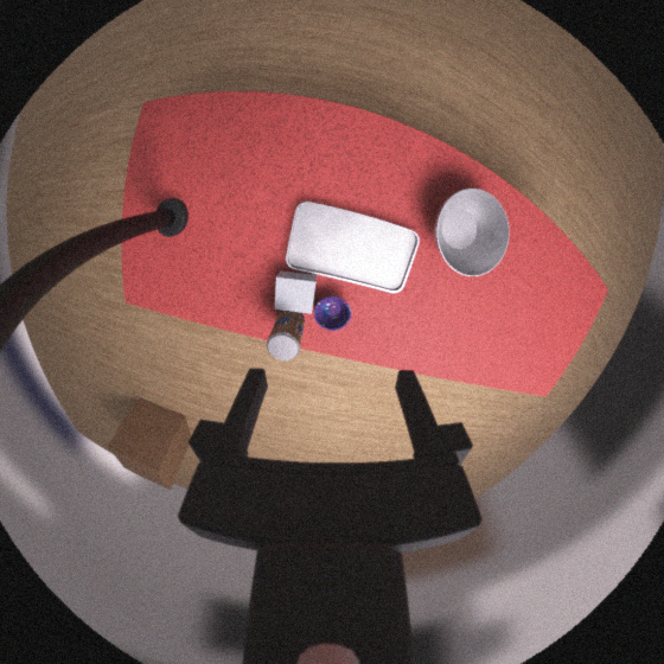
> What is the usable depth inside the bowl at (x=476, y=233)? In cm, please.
Roughly 6.9 cm.
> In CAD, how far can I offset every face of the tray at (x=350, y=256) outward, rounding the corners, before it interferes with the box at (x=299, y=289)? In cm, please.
Roughly 0.7 cm.
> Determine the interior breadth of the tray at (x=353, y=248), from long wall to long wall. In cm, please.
Roughly 13.6 cm.
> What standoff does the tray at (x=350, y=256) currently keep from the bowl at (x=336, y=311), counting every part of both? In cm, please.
Roughly 3.7 cm.
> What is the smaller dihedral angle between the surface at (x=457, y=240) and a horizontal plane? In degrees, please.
Roughly 0 deg.
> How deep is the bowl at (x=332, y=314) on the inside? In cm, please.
Roughly 3.1 cm.
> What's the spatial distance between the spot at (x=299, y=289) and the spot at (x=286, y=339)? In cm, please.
Roughly 10.5 cm.
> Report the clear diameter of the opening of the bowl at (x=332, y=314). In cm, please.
Roughly 7.2 cm.
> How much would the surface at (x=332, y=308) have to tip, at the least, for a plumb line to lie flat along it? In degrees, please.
Roughly 90 deg.
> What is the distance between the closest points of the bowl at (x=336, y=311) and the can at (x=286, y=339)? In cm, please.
Roughly 2.8 cm.
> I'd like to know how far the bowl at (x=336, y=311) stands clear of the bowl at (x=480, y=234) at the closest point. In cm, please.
Roughly 21.7 cm.
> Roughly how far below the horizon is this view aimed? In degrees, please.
Roughly 60 deg.
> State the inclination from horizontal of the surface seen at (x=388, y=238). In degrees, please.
Roughly 0 deg.
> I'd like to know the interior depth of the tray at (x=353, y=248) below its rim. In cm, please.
Roughly 1.5 cm.
